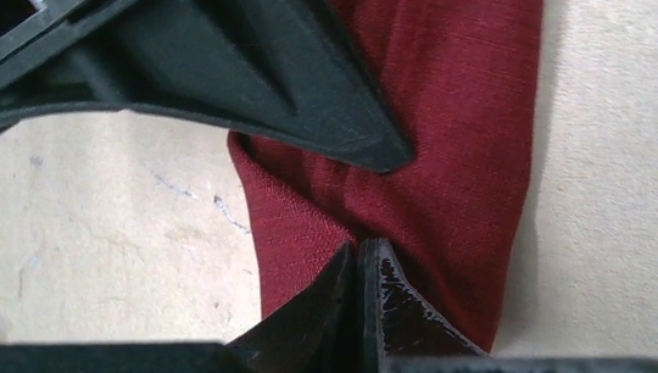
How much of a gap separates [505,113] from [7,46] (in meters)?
0.131

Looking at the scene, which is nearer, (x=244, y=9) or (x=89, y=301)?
(x=244, y=9)

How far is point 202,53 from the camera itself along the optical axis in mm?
144

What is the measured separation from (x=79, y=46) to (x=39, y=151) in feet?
0.545

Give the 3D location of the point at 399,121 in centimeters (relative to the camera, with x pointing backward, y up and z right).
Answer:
(-15.3, 1.9, 2.1)

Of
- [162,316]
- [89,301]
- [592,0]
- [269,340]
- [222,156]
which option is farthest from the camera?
[89,301]

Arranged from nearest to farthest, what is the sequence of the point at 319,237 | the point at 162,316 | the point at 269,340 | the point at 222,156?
the point at 269,340 < the point at 319,237 < the point at 222,156 < the point at 162,316

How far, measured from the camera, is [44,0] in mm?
120

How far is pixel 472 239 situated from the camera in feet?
0.503

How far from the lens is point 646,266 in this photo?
134 mm

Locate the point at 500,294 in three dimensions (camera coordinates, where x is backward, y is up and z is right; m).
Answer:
(-0.154, -0.033, 0.052)

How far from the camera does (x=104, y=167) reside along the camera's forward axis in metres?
0.258

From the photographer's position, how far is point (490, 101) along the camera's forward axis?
146mm

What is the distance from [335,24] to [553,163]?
73 millimetres

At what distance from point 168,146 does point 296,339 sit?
16.7 centimetres

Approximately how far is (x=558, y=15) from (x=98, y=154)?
212 millimetres

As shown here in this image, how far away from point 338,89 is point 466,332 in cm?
7.8

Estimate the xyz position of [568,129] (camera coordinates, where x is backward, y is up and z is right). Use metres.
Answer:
(-0.142, 0.016, 0.069)

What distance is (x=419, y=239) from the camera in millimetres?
156

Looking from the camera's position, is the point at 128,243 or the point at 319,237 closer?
the point at 319,237

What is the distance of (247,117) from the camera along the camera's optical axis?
15.5 centimetres

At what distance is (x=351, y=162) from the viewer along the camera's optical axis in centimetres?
15.8

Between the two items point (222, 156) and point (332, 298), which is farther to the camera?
point (222, 156)
